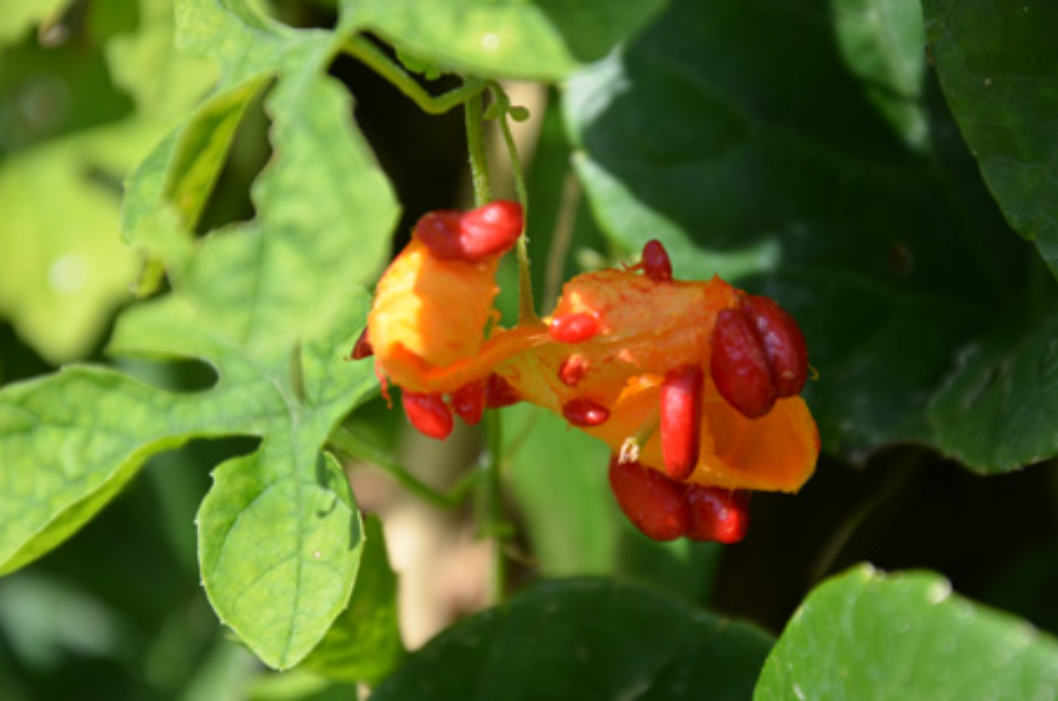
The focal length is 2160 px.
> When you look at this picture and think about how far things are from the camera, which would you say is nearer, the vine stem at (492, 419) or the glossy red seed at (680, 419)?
The glossy red seed.
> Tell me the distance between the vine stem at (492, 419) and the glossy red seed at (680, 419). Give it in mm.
49 mm.
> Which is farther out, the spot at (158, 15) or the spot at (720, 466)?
The spot at (158, 15).
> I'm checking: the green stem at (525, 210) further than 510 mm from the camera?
No.
